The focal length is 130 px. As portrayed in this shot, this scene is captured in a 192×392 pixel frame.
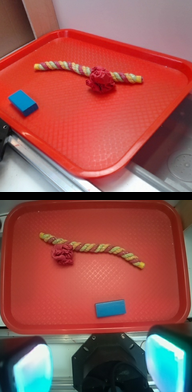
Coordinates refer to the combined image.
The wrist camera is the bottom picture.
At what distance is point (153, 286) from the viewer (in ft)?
0.949

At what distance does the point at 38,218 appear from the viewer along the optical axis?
0.301 m

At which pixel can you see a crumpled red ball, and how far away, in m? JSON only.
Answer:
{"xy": [62, 254], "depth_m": 0.261}

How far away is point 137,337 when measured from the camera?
282 millimetres

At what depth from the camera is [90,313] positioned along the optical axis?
28.5cm

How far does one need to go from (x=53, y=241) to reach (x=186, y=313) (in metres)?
0.331

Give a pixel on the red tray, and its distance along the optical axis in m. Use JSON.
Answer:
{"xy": [97, 323], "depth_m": 0.283}

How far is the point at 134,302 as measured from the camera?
287mm

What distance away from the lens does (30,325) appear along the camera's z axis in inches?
11.16

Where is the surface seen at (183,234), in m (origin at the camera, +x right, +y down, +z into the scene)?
(0.214, -0.152, 0.302)

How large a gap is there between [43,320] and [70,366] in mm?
114

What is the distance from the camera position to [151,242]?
0.978 feet

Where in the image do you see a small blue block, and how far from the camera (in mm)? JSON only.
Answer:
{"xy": [111, 308], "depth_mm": 275}

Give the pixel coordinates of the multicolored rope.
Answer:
(97, 249)

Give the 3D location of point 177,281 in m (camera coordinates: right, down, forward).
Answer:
(0.184, -0.033, 0.290)

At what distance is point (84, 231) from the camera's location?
0.299 metres

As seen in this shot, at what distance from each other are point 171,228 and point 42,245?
1.008ft

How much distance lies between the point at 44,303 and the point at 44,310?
1.5cm
